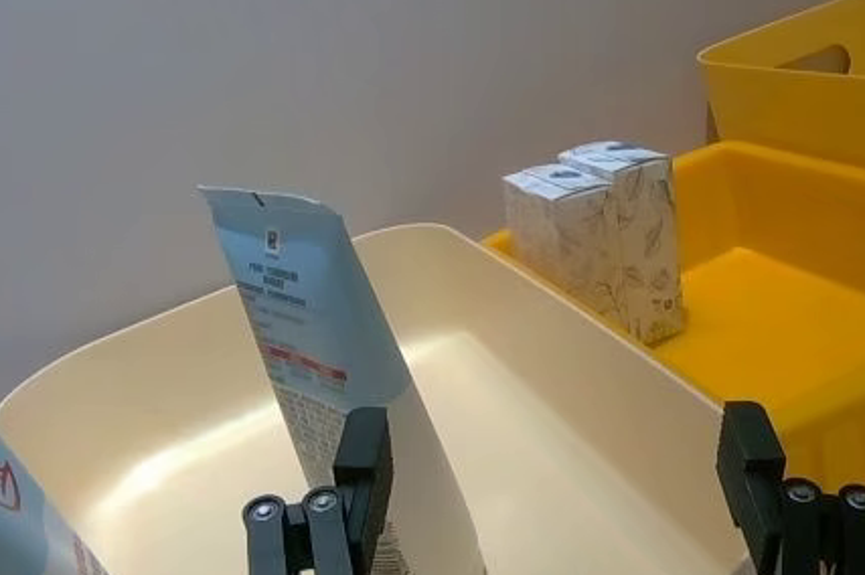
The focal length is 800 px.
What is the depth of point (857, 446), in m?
0.259
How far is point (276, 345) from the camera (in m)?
0.250
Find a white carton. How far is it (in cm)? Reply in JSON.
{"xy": [641, 179], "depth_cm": 39.0}
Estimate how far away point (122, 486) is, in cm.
42.8
